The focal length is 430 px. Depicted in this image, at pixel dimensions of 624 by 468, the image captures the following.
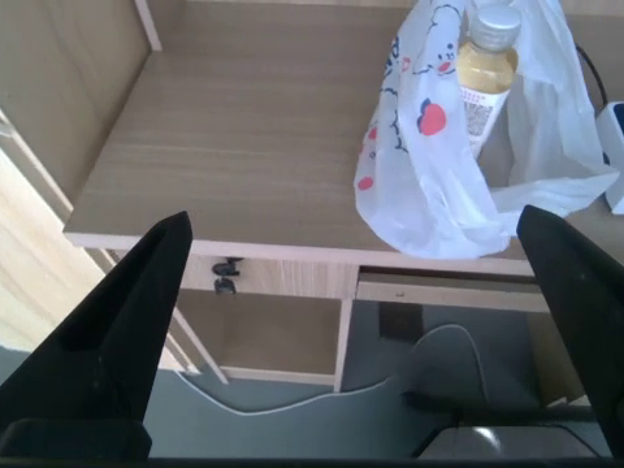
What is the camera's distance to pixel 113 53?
549 mm

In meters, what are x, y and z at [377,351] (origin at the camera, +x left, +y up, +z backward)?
(-0.159, -0.291, -1.066)

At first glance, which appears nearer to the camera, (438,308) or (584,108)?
(584,108)

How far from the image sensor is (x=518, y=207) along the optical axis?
34.4cm

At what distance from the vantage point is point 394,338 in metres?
1.086

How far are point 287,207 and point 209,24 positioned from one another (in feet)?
1.252

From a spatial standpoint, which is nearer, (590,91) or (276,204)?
(276,204)

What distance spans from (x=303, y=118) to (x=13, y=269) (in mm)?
472

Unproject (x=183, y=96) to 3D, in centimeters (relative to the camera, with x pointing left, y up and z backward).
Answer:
(16.6, 17.7, -56.7)

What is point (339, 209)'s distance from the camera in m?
0.457

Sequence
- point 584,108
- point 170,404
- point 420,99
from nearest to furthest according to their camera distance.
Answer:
point 420,99 → point 584,108 → point 170,404

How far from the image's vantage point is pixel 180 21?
0.667m

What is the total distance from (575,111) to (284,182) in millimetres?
315

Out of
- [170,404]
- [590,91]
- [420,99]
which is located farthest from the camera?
[170,404]

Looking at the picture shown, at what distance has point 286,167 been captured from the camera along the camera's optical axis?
1.621 feet

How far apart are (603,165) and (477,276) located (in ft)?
0.560

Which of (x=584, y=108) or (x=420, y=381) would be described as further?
(x=420, y=381)

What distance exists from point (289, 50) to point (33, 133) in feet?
1.153

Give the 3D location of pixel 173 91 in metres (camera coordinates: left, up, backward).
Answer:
(0.182, 0.185, -0.572)

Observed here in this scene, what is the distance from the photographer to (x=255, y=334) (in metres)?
0.975

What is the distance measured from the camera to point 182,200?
0.466m

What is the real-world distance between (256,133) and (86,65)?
207mm

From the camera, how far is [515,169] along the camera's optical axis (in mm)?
475
